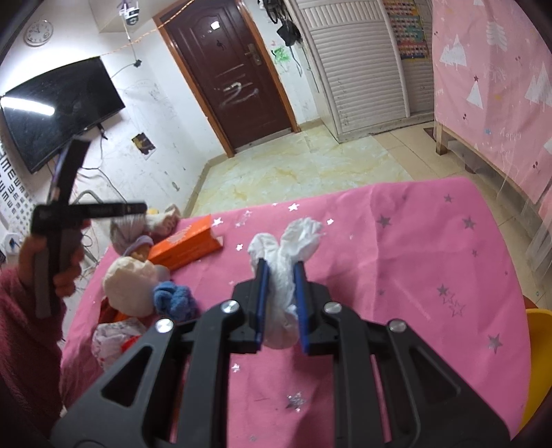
How far back from the lens is the point at 405,71? Round it.
=> Somewhere near 4 ft.
Find the distance between the point at 399,113 and the camera. Round it.
=> It's roughly 5 ft from the lens.
How far is the point at 296,155 from where the picture was taken? Round it.
=> 6 ft from the camera.
Tell me which of the point at 363,326 and the point at 213,139 sits nearer to the lens.
=> The point at 363,326, I think.
How far into the scene is the point at 362,105, counting from the camera? Round it.
=> Roughly 5 ft from the viewpoint.
